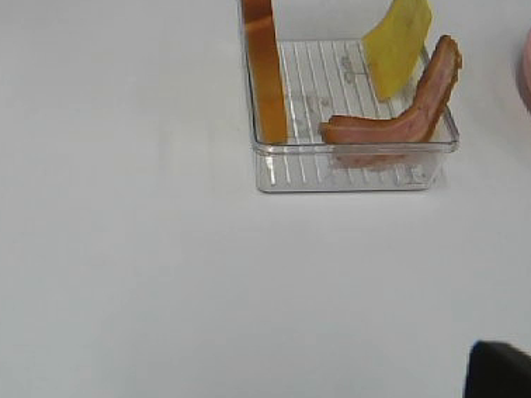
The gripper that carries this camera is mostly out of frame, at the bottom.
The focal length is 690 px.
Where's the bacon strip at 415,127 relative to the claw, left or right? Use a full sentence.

To center on the bacon strip at 415,127, the arm must translate right.

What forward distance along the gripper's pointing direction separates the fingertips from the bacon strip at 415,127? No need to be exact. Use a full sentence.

The fingertips would draw even with the bacon strip at 415,127 after a forward move of 0.38 metres.

